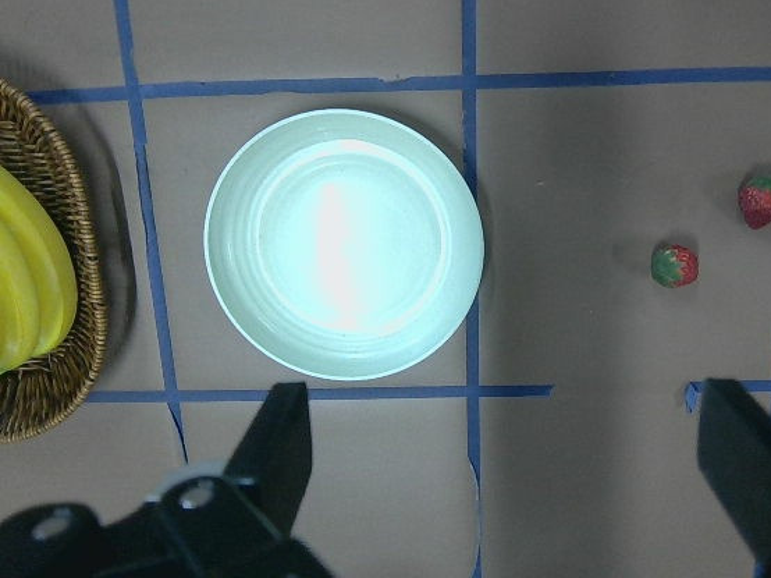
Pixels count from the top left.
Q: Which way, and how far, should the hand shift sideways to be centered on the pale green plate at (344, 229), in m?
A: Left 0.099 metres
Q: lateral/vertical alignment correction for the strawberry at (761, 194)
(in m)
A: Right 0.190 metres, up 0.011 metres
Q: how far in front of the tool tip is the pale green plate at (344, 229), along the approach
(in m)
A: About 0.312 metres
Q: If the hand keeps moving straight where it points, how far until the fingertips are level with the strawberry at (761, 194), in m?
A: About 0.297 metres
